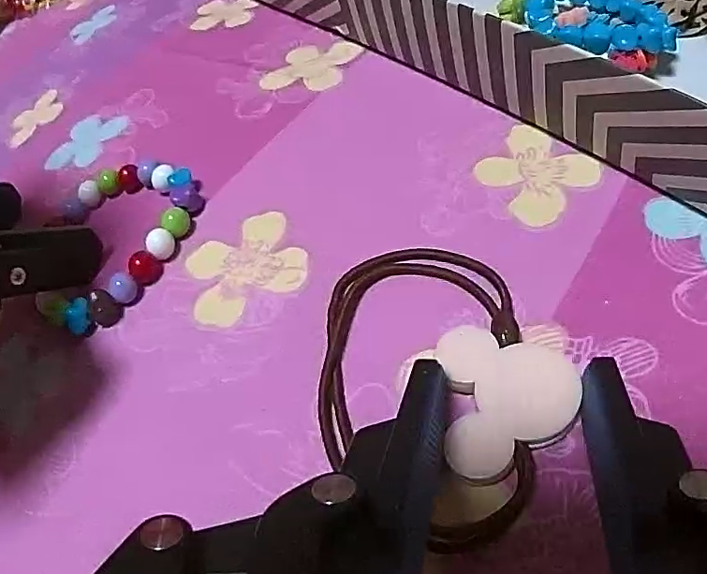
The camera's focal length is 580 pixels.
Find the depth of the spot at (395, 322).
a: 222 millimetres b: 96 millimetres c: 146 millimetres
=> c: 146 millimetres
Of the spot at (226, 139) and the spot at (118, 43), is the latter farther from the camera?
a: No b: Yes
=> b: Yes
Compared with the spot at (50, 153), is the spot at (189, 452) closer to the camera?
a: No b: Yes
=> b: Yes
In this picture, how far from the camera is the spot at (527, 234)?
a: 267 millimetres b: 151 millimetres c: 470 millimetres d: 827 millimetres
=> b: 151 millimetres
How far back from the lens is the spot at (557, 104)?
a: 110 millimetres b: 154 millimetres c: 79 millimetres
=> b: 154 millimetres
